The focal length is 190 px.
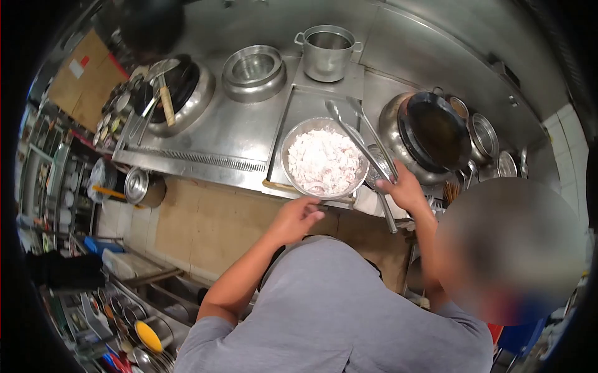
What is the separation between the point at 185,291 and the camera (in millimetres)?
1091

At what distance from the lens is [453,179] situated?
0.886 meters

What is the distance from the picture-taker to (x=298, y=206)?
464 mm

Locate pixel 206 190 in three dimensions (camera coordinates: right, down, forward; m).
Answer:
(-0.881, 0.053, 1.489)

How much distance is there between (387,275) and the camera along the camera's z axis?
1.444 meters

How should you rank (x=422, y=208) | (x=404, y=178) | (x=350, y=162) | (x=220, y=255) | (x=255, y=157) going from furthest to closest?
(x=220, y=255) → (x=255, y=157) → (x=350, y=162) → (x=404, y=178) → (x=422, y=208)

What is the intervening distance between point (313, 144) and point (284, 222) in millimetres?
429

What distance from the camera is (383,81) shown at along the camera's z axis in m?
1.053

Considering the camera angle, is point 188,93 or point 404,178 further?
point 188,93

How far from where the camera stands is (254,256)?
1.283 ft

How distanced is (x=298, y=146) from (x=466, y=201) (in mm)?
980

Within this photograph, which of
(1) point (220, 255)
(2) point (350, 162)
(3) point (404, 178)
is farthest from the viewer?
(1) point (220, 255)

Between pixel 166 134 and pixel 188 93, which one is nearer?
pixel 188 93

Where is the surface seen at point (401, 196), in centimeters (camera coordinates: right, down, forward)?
(21.2, 2.7, 40.2)

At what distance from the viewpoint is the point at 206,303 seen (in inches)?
12.87

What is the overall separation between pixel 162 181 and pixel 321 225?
150.4 cm

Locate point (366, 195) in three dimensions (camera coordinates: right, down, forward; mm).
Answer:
(245, 47, 790)

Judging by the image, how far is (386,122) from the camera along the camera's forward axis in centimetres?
91.1

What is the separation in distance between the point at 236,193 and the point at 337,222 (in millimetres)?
880

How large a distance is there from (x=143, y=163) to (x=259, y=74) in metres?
0.872

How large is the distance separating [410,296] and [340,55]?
1790 millimetres

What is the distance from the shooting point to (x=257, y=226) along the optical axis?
57.82 inches

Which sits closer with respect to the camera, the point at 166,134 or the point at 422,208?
the point at 422,208
